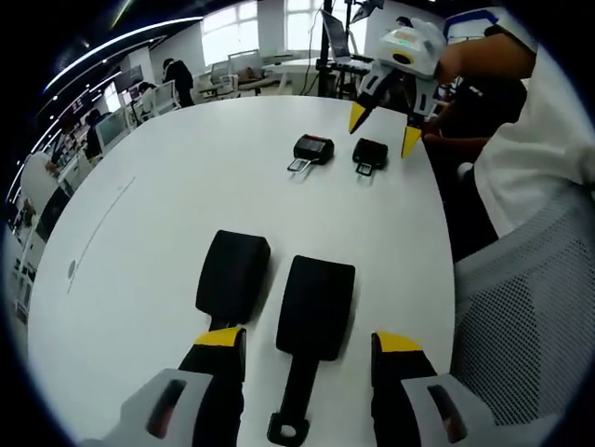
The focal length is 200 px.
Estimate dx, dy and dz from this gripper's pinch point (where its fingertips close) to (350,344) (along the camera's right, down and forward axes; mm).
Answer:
(33, 28, 24)

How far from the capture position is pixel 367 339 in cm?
14.1

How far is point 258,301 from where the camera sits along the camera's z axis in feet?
0.523

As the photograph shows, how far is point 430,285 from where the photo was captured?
165 millimetres

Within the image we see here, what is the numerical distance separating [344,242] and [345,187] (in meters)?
0.081

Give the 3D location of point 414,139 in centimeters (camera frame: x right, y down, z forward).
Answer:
(14.6, -13.1, 21.1)

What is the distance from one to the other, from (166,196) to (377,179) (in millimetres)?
304

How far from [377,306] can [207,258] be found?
15.1cm

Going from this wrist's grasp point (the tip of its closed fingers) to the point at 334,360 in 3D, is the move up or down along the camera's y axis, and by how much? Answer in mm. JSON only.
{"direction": "down", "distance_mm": 39}

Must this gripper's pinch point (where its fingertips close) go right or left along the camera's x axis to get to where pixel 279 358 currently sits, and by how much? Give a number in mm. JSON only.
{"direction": "left", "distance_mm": 24}

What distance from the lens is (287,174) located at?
0.822 ft

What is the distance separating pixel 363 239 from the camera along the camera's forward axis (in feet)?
0.638

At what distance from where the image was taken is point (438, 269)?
6.86 inches

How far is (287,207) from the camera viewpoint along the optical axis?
0.218 m

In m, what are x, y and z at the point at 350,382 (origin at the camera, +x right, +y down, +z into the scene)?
(0.035, 0.115, 0.121)

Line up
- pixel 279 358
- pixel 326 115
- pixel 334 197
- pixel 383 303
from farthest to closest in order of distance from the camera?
pixel 326 115
pixel 334 197
pixel 383 303
pixel 279 358

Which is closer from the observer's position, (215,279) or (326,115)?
(215,279)

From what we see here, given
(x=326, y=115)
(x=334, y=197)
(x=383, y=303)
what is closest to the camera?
(x=383, y=303)

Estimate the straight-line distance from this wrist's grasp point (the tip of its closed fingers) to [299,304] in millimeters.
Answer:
22

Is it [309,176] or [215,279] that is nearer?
[215,279]

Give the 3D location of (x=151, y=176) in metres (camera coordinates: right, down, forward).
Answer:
(-0.285, -0.111, 0.268)

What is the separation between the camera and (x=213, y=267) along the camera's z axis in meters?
0.145

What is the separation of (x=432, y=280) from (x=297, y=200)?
0.173m

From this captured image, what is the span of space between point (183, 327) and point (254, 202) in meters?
0.156

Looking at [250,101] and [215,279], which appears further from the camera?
[250,101]

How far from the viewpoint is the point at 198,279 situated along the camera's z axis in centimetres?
16.8

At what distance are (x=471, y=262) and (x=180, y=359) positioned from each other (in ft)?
0.991
